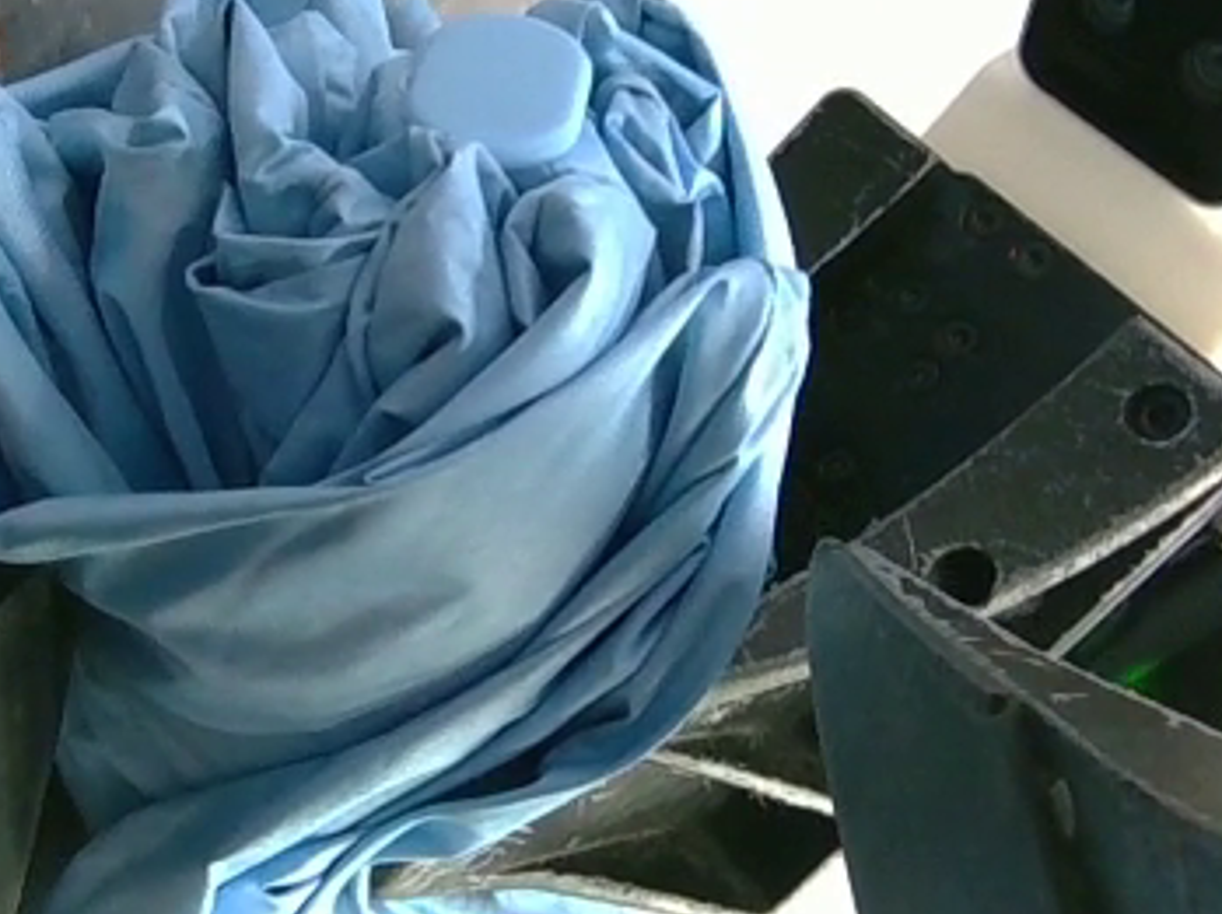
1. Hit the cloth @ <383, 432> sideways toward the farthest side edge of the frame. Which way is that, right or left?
right
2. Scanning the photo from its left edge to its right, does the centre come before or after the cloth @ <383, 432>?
after
